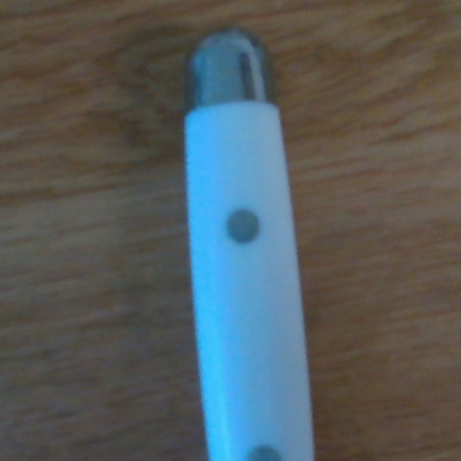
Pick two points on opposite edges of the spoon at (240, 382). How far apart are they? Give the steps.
Physical size ~ 1.5 cm
Endpoints: (200, 386), (308, 377)
Apparent size = sqrt((308 - 200)**2 + (386 - 377)**2) = 108 px
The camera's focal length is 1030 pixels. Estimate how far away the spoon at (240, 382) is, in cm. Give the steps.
Depth = focal length * physical size / apparent size = 1030 * 1.5 / 108 = 14.3 cm
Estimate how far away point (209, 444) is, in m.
0.146
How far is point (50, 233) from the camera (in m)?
0.160
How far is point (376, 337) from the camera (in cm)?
15.8
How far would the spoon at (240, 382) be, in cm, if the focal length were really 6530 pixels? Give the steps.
Depth = focal length * physical size / apparent size = 6530 * 1.5 / 108 = 90.7 cm
